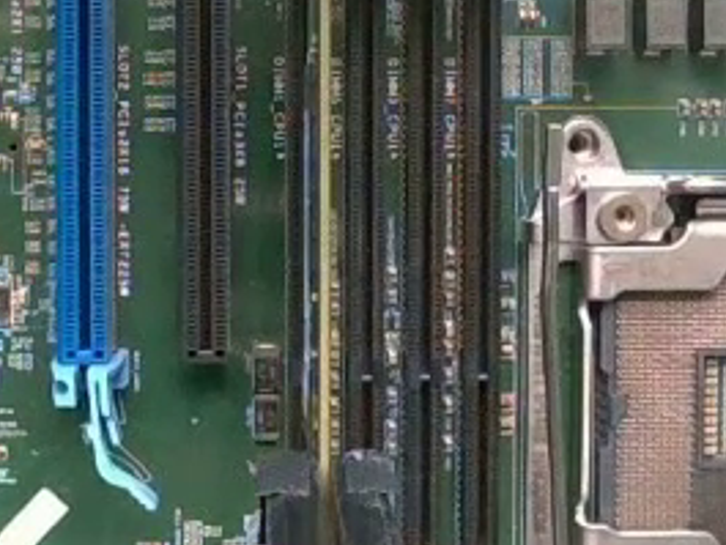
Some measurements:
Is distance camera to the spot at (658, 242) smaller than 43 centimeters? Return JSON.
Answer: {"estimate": true}
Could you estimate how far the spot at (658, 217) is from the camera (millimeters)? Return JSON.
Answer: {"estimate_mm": 196}
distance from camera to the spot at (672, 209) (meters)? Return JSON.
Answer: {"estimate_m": 0.198}
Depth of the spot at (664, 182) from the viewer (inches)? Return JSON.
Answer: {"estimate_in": 7.7}
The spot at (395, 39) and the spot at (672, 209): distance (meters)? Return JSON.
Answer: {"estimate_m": 0.058}
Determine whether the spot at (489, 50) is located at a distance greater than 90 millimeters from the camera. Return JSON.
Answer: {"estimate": true}
